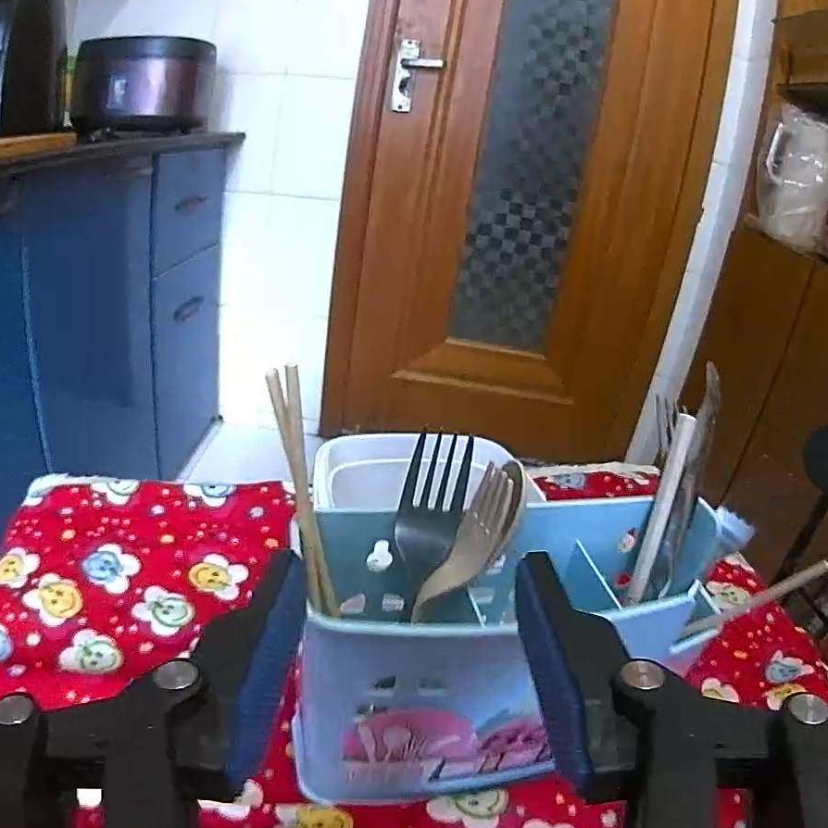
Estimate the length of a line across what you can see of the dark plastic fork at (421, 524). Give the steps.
Actual span: about 2.4 cm
Endpoints: (396, 518), (456, 533)
Span in the image = sqrt((456 - 396)^2 + (533 - 518)^2) = 62 px
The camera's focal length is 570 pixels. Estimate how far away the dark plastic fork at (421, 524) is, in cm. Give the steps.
Distance from the camera = focal length * actual span / span in the image = 570 * 2.4 / 62 = 22.1 cm
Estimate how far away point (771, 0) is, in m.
0.91
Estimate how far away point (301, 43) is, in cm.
110.2
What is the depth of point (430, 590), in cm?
21.9
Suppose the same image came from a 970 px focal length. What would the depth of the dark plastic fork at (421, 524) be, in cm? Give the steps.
Distance from the camera = focal length * actual span / span in the image = 970 * 2.4 / 62 = 37.5 cm
